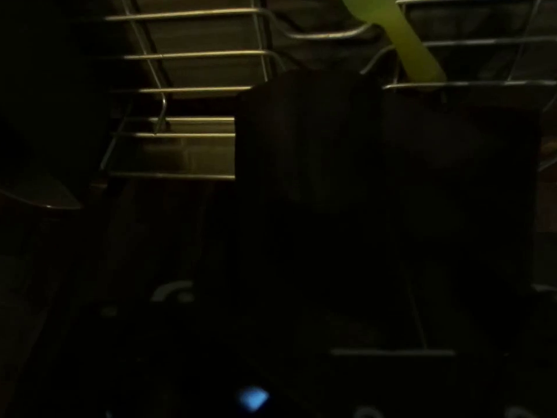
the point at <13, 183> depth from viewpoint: 0.263 m
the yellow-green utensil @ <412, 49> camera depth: 0.261 m
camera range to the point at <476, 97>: 0.312 m
